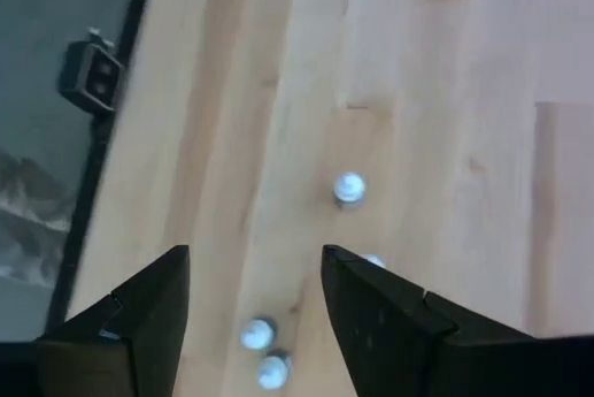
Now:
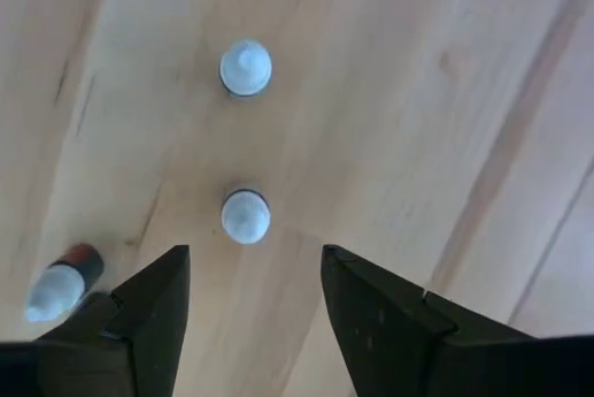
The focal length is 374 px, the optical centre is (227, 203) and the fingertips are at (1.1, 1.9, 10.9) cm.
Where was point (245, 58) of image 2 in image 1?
[347, 179]
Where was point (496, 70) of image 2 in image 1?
[512, 163]
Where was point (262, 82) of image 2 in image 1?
[360, 192]
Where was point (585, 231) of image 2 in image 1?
out of view
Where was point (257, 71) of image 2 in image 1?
[356, 186]
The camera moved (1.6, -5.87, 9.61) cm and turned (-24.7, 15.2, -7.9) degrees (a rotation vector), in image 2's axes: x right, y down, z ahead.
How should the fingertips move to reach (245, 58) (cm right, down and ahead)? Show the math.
Same point in image 1: (347, 179)
Lens distortion: small
Corrected for the turn = (347, 179) rotated by (24.7, -15.2, 7.9) degrees = (265, 19)
Shift in y = 19 - 58 = -39 px
Pixels from centre = 19 - 203 = -184 px
Depth = (focal length · move down - pixels from centre · move ahead) / shift = (374 · (-5.87) - (-184) · 9.61) / (-39) = (-2195.38 - (-1768.24)) / (-39) = -427.14 / (-39) = 11.0 cm
Right of the camera = (x - centre x) · depth / focal length = (245 - 227) · 11.0 / 374 = 0.5 cm
Down from the camera = (y - centre y) · depth / focal length = (58 - 203) · 11.0 / 374 = -4.3 cm
Offset = (right, down, depth) - fingertips = (0.5, -4.3, 11.0) - (1.1, 1.9, 10.9) = (-0.6, -6.2, 0.1) cm
Would closing now pinch that exact spot? no
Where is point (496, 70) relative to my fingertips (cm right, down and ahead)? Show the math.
Same point in image 1: (512, 163)
Lens distortion: small
Corrected for the turn = (512, 163) rotated by (24.7, -15.2, 7.9) degrees = (414, 36)
Shift in x = 414 - 496 = -82 px
Pixels from centre = 414 - 227 = 187 px
Depth = (focal length · move right - pixels from centre · move ahead) / shift = (374 · 1.6 - 187 · 9.61) / (-82) = (598.4 - 1797.07) / (-82) = -1198.67 / (-82) = 14.6 cm
Right of the camera ≈ 10.7 cm
Down from the camera ≈ -5.2 cm
Offset = (right, down, depth) - fingertips = (10.7, -5.2, 14.6) - (1.1, 1.9, 10.9) = (9.6, -7.1, 3.7) cm
Would closing now pinch that exact spot? no
